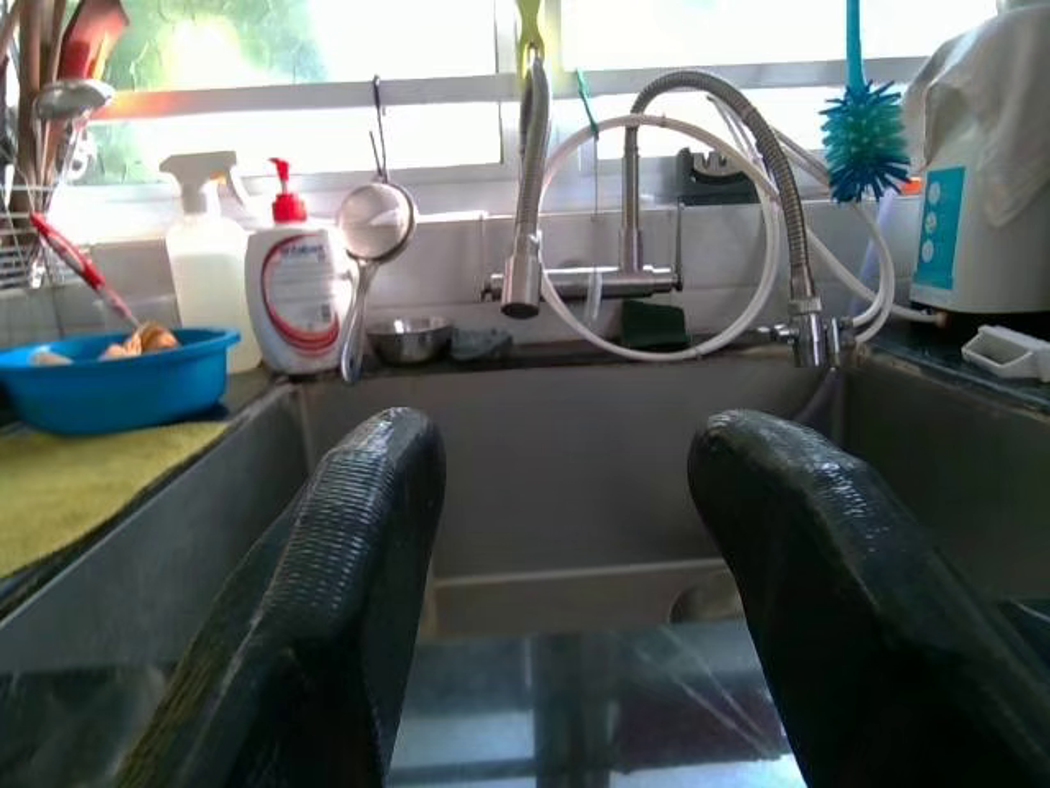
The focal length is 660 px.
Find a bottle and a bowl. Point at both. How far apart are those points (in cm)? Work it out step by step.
Bottle: at (205, 242), depth ≈ 58.1 cm
Bowl: at (406, 340), depth ≈ 59.8 cm
Difference in the image plane ≈ 19.4 cm
Depth difference = 59.8 - 58.1 = 1.7 cm
Distance = √(difference in the image plane² + depth difference²) = √(19.4² + 1.7²) = 19.5 cm
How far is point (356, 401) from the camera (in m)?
0.597
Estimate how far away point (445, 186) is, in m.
0.703
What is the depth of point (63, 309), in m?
0.594
